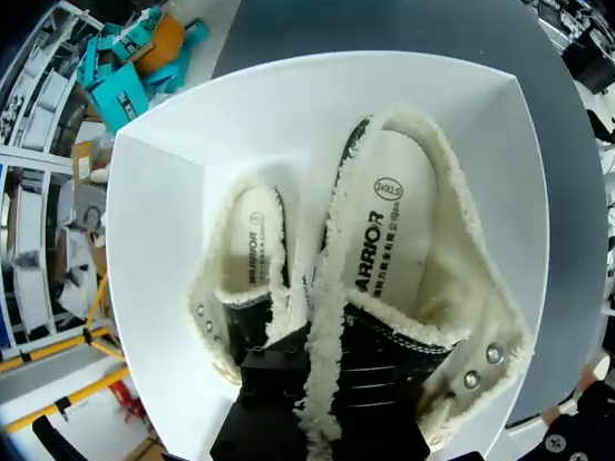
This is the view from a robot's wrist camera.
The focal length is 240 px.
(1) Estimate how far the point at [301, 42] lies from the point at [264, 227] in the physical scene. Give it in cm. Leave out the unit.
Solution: 26.9
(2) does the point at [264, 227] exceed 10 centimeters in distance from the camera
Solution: Yes.
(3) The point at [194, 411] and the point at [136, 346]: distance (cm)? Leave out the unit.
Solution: 12.3
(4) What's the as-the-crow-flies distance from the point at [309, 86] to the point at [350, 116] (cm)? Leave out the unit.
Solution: 5.1
